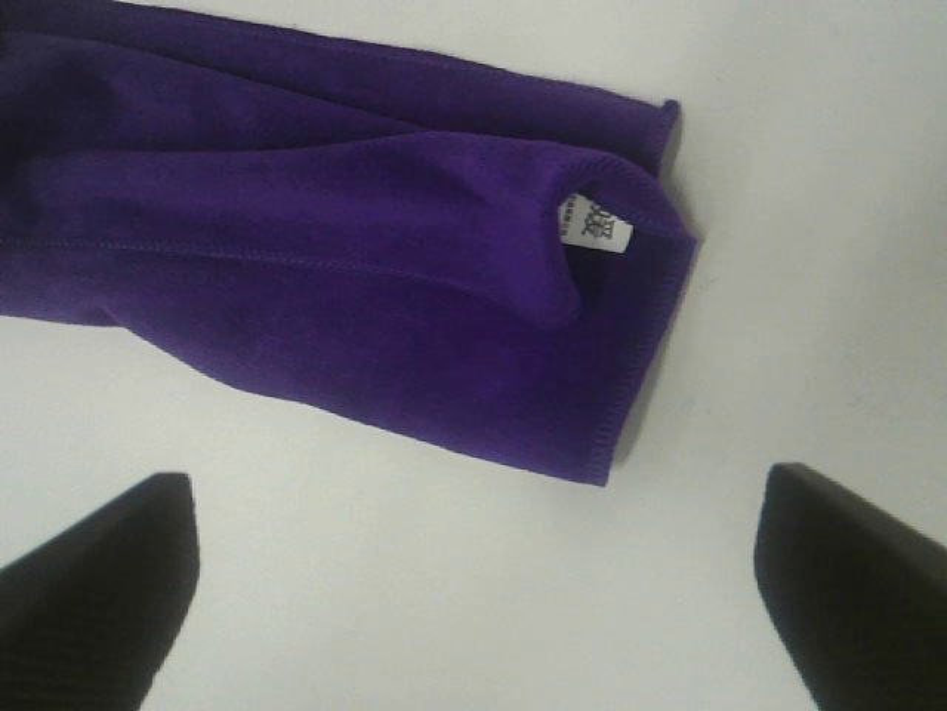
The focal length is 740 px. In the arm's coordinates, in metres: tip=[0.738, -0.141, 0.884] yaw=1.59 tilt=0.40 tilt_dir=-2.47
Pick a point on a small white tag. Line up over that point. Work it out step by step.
Small white tag: at (594, 224)
Going straight down, the gripper lands at: (565, 398)
Gap right in the image ≈ 0.009 m
Gap up in the image ≈ 0.060 m
Image right, in the arm's axes = (cos(yaw), sin(yaw)) = (cos(1.59), sin(1.59)) = (-0.019, 1.000)
Image up, in the arm's axes = (-sin(yaw), cos(yaw)) = (-1.000, -0.019)
Move = gap right * image right + gap up * image up = 0.009 * (-0.019, 1.000) + 0.060 * (-1.000, -0.019) = (-0.060, 0.008) m
Goal = tip + move = (0.738, -0.141) + (-0.060, 0.008) = (0.678, -0.133) m
Distance to move = sqrt((-0.060)^2 + 0.008^2) = 0.061 m
Already lined up (within 0.02 m)? 0.061 >= 0.02, so no
